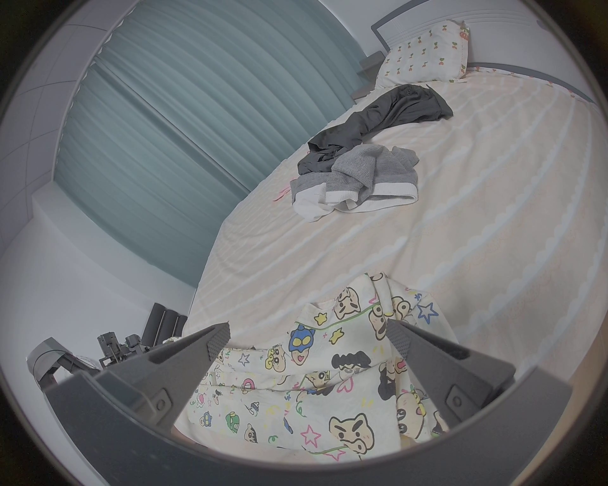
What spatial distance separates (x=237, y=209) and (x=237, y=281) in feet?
2.92

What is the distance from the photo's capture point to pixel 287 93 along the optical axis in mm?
1051

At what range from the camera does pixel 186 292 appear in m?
1.95

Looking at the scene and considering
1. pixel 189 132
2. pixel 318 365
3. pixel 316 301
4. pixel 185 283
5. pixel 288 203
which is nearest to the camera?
pixel 318 365

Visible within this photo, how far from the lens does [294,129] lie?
4.097ft

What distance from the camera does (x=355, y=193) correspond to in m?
0.29

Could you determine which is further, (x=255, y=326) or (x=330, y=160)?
(x=330, y=160)

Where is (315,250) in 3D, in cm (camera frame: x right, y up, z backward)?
(2.7, -1.5, -35.2)

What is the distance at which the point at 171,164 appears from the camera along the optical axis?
1.17m

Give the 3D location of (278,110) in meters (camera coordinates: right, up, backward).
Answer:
(-0.212, 1.105, -1.127)

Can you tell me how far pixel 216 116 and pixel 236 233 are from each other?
1.07 meters

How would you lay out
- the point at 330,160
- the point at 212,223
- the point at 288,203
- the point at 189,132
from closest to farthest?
1. the point at 330,160
2. the point at 288,203
3. the point at 189,132
4. the point at 212,223

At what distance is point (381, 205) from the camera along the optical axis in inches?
11.29

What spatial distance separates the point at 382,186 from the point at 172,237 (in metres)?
2.15

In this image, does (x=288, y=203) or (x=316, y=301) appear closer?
(x=316, y=301)

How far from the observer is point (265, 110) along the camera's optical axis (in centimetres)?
110.4

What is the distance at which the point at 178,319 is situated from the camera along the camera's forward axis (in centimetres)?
165.8

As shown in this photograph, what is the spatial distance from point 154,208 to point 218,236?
0.99 meters

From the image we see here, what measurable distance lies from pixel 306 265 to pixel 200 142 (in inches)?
59.12

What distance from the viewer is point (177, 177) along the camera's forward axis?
4.158ft

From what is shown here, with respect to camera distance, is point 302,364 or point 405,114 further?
point 405,114

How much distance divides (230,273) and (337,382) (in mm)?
554

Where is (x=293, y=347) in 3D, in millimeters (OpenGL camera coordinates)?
(-15, -146, -205)
